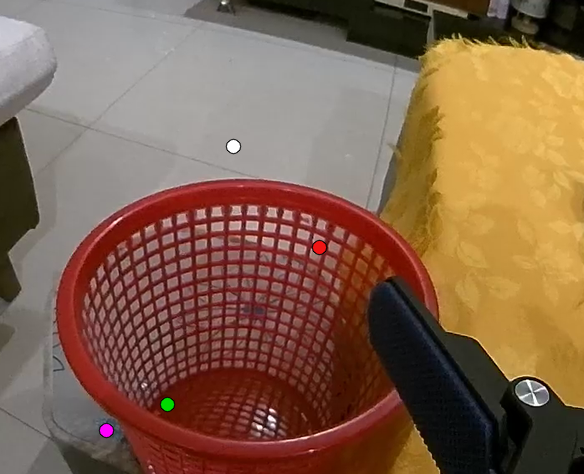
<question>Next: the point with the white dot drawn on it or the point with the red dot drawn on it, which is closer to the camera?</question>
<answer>the point with the red dot drawn on it</answer>
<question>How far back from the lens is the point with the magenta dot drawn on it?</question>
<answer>0.368 m</answer>
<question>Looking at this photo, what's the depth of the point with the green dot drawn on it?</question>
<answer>0.404 m</answer>
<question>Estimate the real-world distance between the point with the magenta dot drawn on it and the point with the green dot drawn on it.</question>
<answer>0.056 m</answer>
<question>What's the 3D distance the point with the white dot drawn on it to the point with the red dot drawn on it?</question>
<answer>0.718 m</answer>
